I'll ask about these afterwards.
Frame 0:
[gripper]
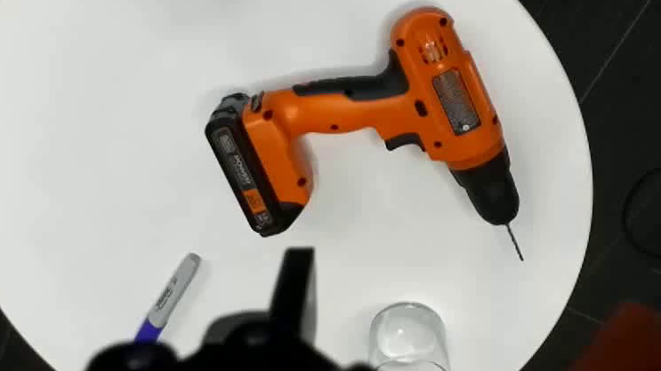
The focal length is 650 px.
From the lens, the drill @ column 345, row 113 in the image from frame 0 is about 548 millimetres away.
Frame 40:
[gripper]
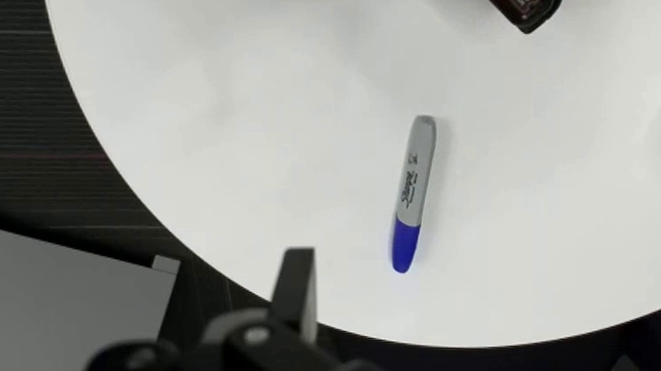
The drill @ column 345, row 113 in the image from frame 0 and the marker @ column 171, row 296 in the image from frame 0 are 271 millimetres apart.
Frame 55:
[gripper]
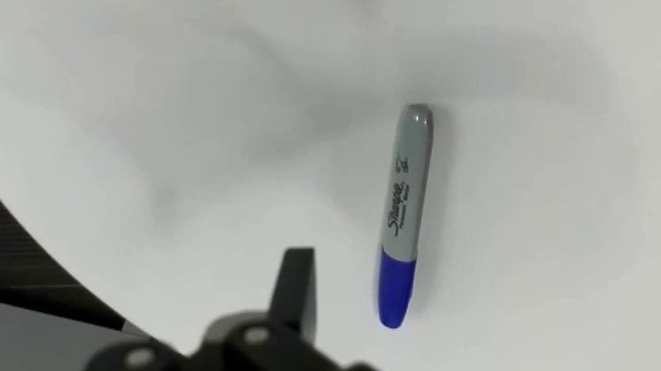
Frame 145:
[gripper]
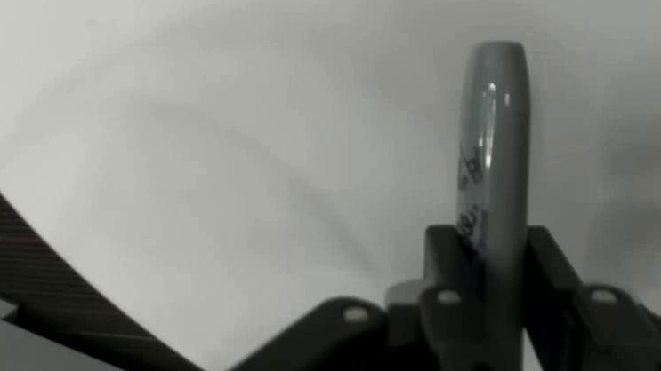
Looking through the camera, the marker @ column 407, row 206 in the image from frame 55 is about 345 millimetres away.
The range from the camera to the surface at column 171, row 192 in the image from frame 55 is 364 millimetres.
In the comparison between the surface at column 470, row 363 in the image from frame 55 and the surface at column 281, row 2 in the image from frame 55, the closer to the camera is the surface at column 281, row 2 in the image from frame 55.
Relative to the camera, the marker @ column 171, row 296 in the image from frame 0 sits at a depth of 666 millimetres.
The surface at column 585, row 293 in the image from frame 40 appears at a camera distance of 575 millimetres.
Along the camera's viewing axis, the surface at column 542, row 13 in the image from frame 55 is 308 millimetres out.
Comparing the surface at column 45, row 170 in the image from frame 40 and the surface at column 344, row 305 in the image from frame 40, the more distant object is the surface at column 45, row 170 in the image from frame 40.
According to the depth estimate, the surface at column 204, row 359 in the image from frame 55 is 118 millimetres from the camera.
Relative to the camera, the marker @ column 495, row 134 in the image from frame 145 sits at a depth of 151 millimetres.
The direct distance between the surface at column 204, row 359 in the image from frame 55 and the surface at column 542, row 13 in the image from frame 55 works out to 254 millimetres.
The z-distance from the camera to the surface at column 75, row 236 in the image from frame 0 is 654 millimetres.
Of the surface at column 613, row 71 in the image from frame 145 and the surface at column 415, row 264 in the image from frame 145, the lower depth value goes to the surface at column 613, row 71 in the image from frame 145.
